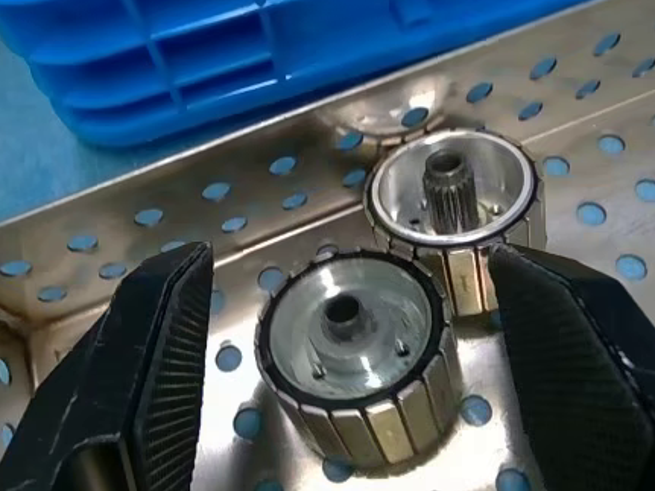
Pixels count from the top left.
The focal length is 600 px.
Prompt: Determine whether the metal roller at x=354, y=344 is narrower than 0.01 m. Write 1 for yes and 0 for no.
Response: 0

